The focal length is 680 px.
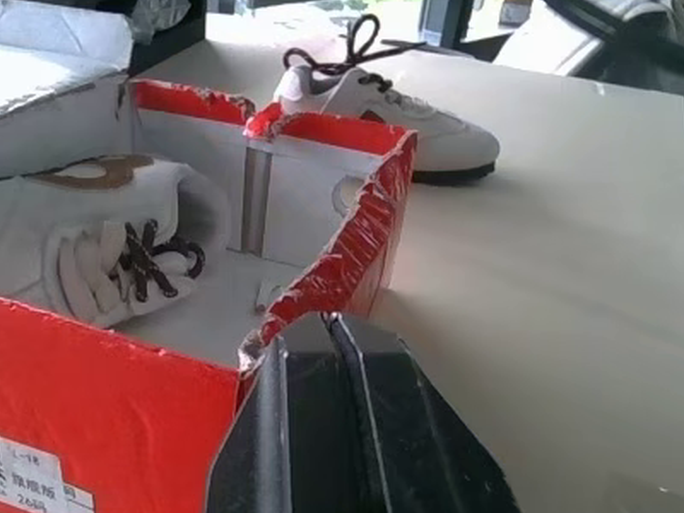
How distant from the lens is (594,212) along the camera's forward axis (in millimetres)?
465

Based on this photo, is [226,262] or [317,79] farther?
[317,79]

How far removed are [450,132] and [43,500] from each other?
1.198 ft

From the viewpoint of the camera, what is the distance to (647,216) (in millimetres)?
468

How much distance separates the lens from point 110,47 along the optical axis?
34.3 centimetres

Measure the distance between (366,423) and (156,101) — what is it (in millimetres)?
302

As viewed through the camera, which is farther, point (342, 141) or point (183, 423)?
point (342, 141)

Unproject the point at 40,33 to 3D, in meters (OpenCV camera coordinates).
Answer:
(-0.159, -0.118, 0.351)

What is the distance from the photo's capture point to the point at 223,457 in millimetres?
71

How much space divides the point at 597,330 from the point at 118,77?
262mm

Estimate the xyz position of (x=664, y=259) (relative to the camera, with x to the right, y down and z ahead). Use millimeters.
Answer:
(186, 2, 413)

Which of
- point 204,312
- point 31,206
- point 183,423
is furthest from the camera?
point 204,312

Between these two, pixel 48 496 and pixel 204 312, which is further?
pixel 204 312

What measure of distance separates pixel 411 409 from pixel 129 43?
0.320 m

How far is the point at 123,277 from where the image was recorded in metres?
0.265

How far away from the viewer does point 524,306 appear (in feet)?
1.133

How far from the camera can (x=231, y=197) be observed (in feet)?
1.108

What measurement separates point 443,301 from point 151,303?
14.4cm

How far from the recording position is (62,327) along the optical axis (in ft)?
0.501

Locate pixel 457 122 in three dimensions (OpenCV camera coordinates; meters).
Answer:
(0.077, -0.091, 0.482)

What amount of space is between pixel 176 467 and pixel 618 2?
1.100 metres

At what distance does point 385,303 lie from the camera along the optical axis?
1.086 feet

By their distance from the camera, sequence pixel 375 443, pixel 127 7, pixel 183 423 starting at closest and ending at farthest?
pixel 375 443, pixel 183 423, pixel 127 7
